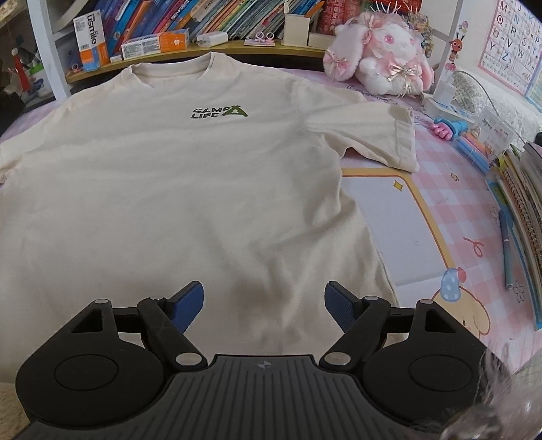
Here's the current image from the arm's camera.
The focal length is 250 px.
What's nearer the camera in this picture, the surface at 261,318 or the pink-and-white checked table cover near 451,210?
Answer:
surface at 261,318
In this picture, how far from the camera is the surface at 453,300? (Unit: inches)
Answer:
7.1
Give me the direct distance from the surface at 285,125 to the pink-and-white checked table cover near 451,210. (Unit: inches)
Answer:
9.3
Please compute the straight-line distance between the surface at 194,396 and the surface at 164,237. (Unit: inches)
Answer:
6.9
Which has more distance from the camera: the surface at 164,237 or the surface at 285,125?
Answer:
surface at 285,125
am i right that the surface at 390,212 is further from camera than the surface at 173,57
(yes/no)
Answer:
No.
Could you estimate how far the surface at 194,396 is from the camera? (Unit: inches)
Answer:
1.7
